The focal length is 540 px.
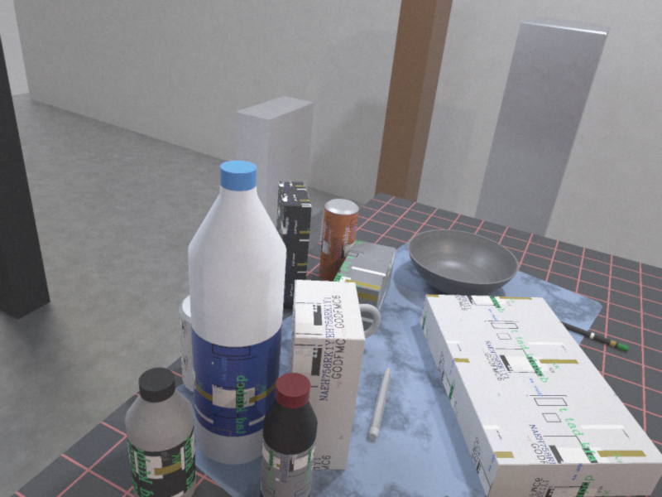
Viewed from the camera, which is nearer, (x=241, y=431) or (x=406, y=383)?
(x=241, y=431)

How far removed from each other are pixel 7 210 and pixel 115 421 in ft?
5.512

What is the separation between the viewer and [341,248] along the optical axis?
854 millimetres

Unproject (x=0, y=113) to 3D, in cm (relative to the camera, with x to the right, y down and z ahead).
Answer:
(-111.7, -45.4, 183.7)

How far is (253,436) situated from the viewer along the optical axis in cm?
55.7

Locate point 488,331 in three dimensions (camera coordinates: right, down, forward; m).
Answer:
(0.211, 0.111, 0.727)

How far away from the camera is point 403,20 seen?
213.3 centimetres

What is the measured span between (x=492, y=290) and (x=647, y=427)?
27.6cm

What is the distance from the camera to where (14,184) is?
195.8cm

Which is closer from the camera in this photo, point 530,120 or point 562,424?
point 562,424

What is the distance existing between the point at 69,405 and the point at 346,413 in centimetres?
156.2

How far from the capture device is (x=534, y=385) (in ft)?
2.101

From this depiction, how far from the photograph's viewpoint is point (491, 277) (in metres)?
0.933

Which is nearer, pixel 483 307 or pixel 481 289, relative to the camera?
pixel 483 307

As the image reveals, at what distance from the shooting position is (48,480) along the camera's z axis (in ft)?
1.743

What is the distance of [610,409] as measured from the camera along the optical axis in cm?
61.6

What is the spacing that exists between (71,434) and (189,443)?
1420 millimetres
